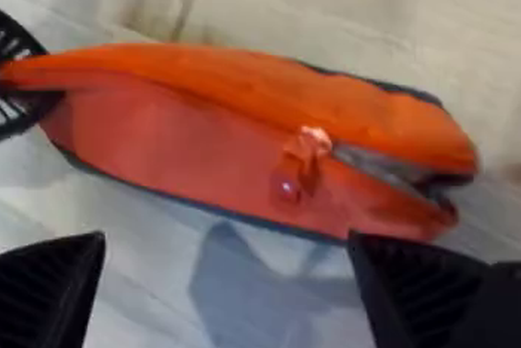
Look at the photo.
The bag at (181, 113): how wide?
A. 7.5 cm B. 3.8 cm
A
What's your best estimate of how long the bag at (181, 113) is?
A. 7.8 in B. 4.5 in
A
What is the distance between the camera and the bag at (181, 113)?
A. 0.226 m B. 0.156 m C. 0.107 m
A
